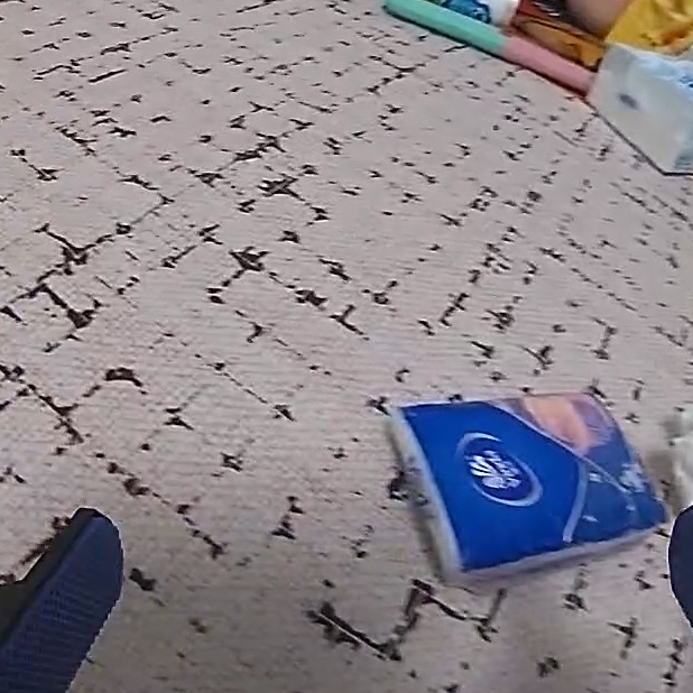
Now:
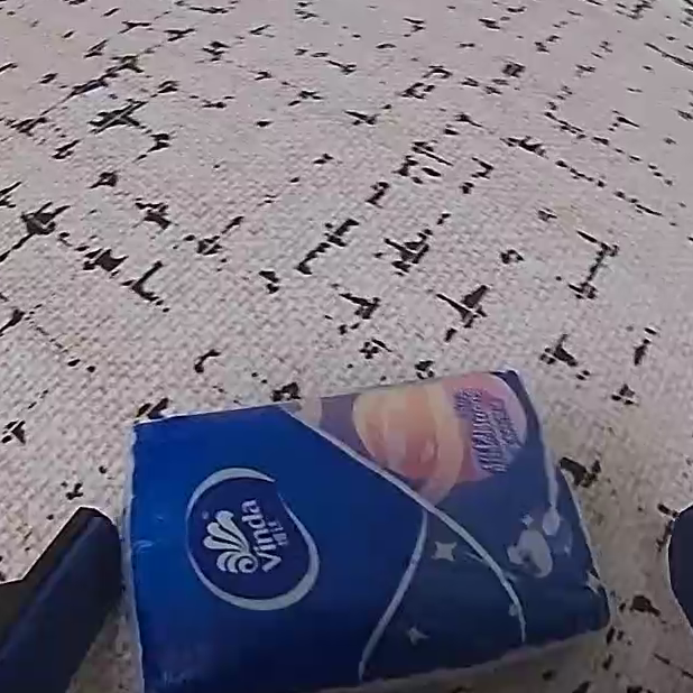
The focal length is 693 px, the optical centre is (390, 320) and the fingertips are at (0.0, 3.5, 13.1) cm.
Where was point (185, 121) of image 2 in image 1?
[332, 201]
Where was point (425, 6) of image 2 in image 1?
[466, 134]
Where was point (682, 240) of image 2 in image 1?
[649, 328]
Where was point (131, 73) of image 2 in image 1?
[276, 151]
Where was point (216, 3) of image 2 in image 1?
[320, 103]
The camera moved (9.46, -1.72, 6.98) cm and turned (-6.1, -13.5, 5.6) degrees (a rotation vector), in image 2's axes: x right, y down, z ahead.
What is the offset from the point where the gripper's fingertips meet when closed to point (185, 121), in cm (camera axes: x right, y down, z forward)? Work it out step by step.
Match in image 1: (332, 201)
Lens distortion: noticeable, but triangulation still works here
Corrected for the turn = (332, 201) rotated by (6.1, 13.5, -5.6) degrees = (481, 120)
Shift in x = 481 - 185 = 296 px
Pixels from centre = 481 - 390 = 91 px
Depth = (focal length · move right - pixels from centre · move ahead) / shift = (693 · 9.46 - 91 · 6.98) / 296 = (6555.78 - 635.18) / 296 = 5920.6 / 296 = 20.0 cm
Right of the camera ≈ -6.3 cm
Down from the camera ≈ -6.1 cm
From the fingertips = (right, down, depth) - fingertips = (-6.3, -6.1, 20.0) - (0.0, 3.5, 13.1) = (-6.3, -9.6, 6.9) cm
Would closing now pinch that exact spot? no
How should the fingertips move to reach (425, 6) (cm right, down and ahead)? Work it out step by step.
Match in image 1: (466, 134)
Lens distortion: noticeable, but triangulation still works here
Corrected for the turn = (466, 134) rotated by (6.1, 13.5, -5.6) degrees = (620, 24)
Shift in x = 620 - 425 = 195 px
Pixels from centre = 620 - 390 = 230 px
Depth = (focal length · move right - pixels from centre · move ahead) / shift = (693 · 9.46 - 230 · 6.98) / 195 = (6555.78 - 1605.4) / 195 = 4950.38 / 195 = 25.4 cm
Right of the camera ≈ 1.4 cm
Down from the camera ≈ -12.5 cm
From the fingertips = (right, down, depth) - fingertips = (1.4, -12.5, 25.4) - (0.0, 3.5, 13.1) = (1.4, -16.0, 12.3) cm
Would closing now pinch that exact spot? no
